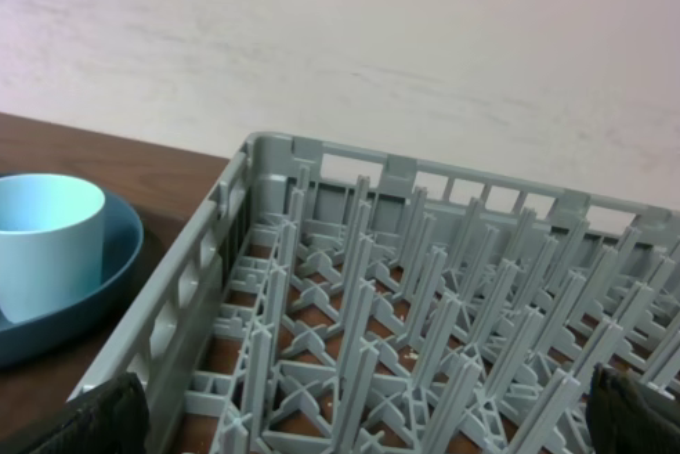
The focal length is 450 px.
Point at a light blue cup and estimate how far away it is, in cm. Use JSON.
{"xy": [26, 215], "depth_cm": 29.2}
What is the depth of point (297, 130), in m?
0.580
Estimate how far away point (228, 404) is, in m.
0.265
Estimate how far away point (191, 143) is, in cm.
59.4
